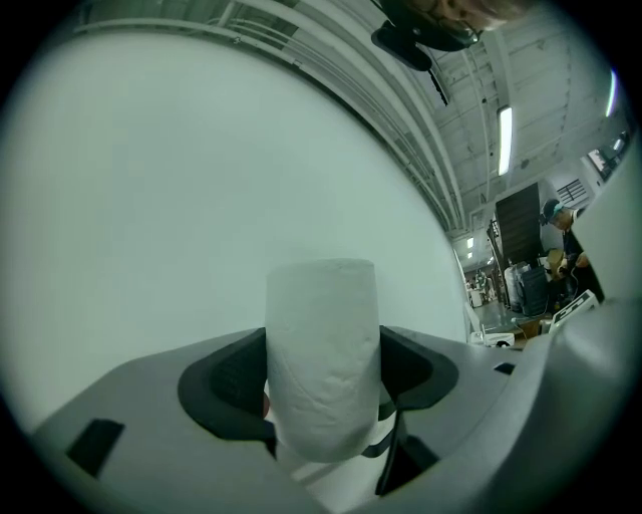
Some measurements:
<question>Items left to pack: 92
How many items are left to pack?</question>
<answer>There are 92 items left to pack.</answer>
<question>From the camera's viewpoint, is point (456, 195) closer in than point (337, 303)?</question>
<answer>nope</answer>
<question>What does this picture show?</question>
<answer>A fisheye view of a gripper with dark fingers holding a white cylindrical object in front of a plain pale surface, with a room and a person wearing a cap in the background.</answer>
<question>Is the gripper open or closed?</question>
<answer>The gripper is closed around an object.</answer>
